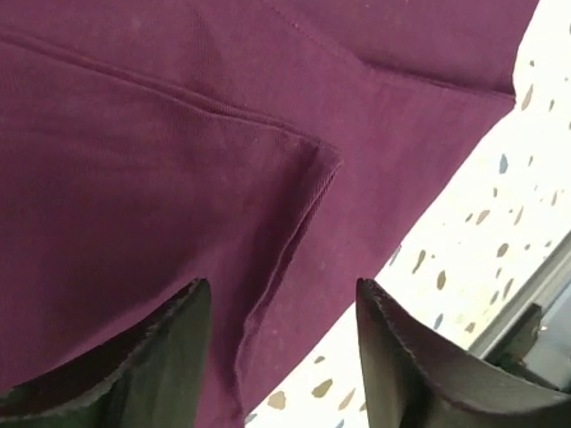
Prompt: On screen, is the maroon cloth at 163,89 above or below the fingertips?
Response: above

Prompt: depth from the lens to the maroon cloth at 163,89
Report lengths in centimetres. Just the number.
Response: 14.7

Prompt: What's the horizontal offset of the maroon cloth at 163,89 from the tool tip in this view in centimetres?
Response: left 3.5

